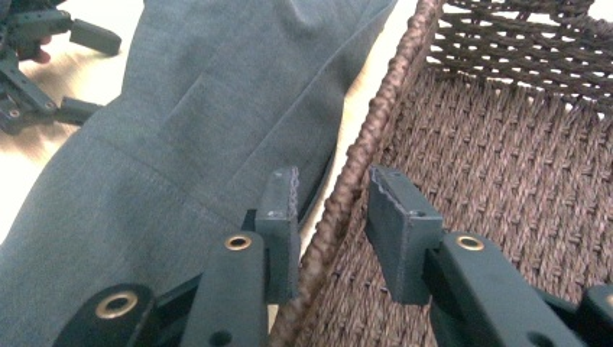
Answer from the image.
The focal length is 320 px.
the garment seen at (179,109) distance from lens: 18.1 centimetres
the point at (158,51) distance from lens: 19.0 centimetres
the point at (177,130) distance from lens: 17.7 centimetres
